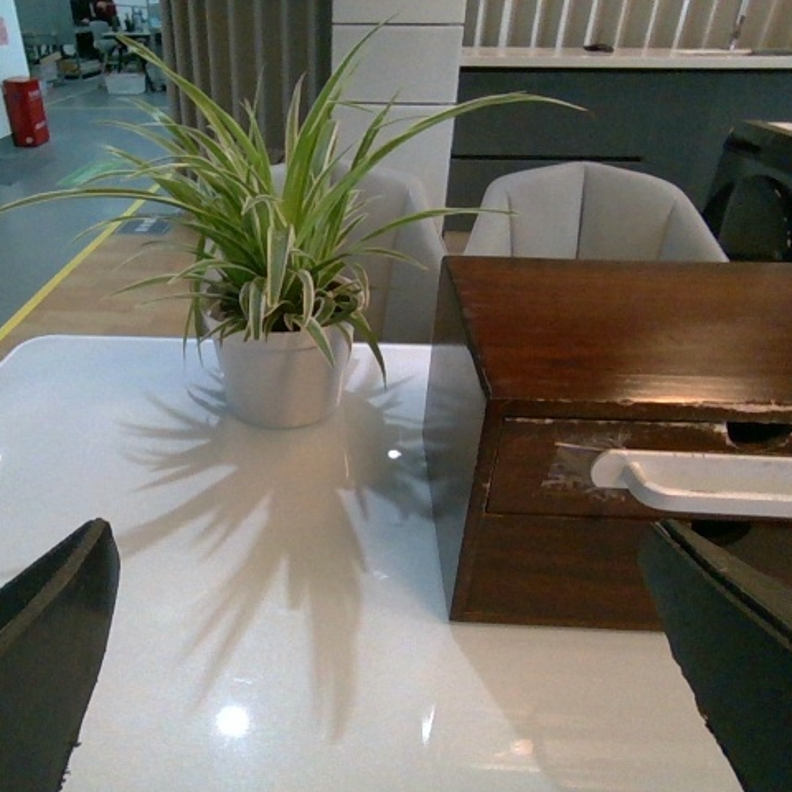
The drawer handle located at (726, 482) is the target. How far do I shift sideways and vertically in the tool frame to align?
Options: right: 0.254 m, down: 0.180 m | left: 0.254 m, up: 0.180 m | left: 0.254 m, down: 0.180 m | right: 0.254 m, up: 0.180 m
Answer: right: 0.254 m, down: 0.180 m
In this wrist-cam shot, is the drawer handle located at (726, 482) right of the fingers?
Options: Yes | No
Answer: Yes
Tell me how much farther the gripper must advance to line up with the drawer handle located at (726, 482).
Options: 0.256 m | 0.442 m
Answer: 0.256 m
